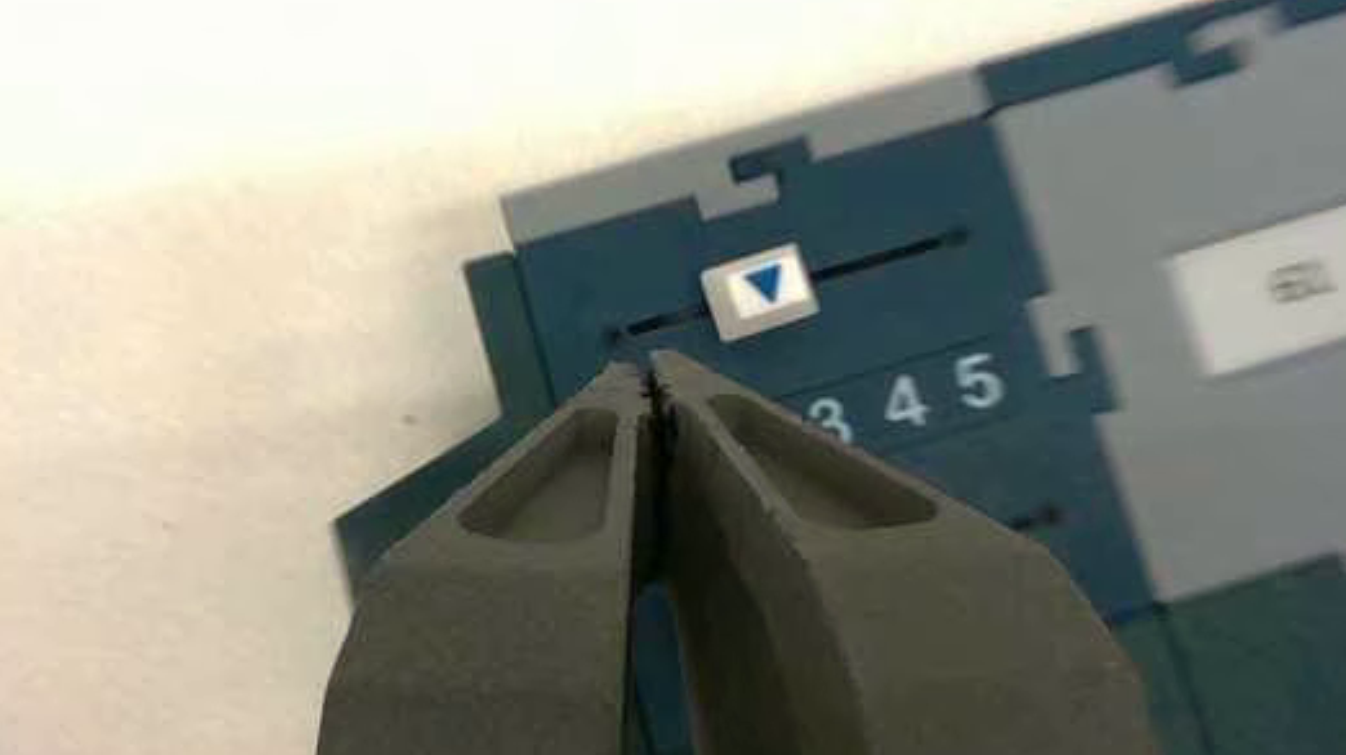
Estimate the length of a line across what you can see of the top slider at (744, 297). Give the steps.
Real size ~ 2.1 cm
Opposite edges: (709, 309), (809, 275)
Size in pixels = sqrt((809 - 709)**2 + (309 - 275)**2) = 106 px
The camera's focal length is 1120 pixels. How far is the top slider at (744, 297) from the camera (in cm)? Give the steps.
Depth = focal length * real size / size in pixels = 1120 * 2.1 / 106 = 22.2 cm
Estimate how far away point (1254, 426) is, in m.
0.22
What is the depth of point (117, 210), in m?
0.31
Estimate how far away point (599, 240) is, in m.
0.22
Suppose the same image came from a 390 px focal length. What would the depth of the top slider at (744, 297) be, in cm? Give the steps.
Depth = focal length * real size / size in pixels = 390 * 2.1 / 106 = 7.7 cm
